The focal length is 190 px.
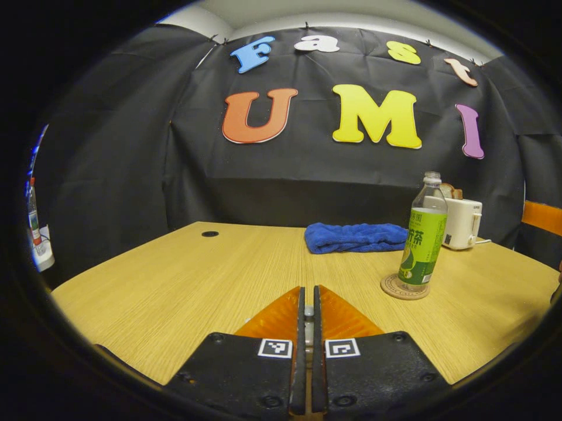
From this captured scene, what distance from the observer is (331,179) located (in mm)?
579

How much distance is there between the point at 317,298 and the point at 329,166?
532mm

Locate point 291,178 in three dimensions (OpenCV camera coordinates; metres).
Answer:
(0.032, -0.122, 0.608)

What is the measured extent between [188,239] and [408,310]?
0.535m

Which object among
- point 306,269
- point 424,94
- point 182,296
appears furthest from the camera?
point 424,94

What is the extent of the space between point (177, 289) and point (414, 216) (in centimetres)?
36.5

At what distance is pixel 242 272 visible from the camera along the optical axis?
31.8 centimetres

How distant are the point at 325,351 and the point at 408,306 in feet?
0.698

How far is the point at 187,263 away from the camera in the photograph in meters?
0.332

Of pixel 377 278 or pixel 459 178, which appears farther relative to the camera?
pixel 459 178

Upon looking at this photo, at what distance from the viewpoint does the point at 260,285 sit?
276mm

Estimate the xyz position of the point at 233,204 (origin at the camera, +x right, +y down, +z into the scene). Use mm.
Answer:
(-174, -26, 671)

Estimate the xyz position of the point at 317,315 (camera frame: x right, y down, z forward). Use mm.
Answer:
(20, 74, 98)

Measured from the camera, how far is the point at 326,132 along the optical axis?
22.55 inches

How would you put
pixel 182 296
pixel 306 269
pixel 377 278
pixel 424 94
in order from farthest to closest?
pixel 424 94, pixel 306 269, pixel 377 278, pixel 182 296

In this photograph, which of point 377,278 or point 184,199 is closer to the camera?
point 377,278

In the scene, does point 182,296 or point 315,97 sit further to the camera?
point 315,97

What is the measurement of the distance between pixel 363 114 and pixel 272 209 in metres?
0.504

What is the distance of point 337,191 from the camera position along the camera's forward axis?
1.900ft

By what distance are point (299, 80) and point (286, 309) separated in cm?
82.1

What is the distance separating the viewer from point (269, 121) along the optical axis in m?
0.617

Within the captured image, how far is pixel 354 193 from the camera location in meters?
0.568

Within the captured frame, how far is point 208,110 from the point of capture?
2.148 feet
